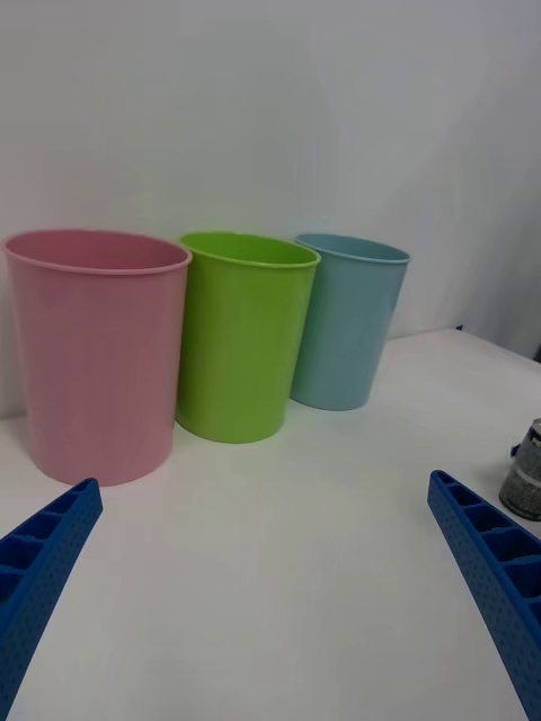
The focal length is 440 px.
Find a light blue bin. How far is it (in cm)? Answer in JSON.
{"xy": [354, 299], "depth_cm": 56.6}
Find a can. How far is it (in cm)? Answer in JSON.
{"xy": [521, 489], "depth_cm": 46.8}
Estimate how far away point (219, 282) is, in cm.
45.6
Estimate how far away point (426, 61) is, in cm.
67.3
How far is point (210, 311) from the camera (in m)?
0.472
